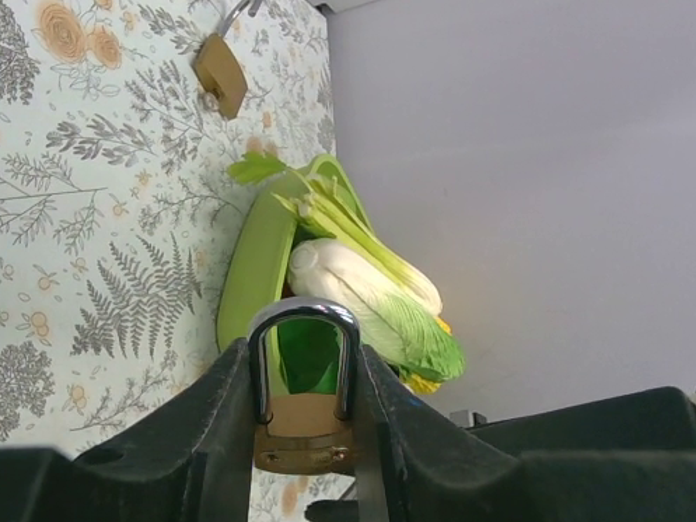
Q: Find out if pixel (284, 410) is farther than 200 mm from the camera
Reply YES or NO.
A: NO.
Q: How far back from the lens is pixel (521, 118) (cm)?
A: 79.3 cm.
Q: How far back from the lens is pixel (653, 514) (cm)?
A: 3.2 cm.
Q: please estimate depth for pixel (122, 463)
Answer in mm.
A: 67 mm.
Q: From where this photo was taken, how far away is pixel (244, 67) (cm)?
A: 60.4 cm.
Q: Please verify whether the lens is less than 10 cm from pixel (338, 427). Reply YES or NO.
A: NO.
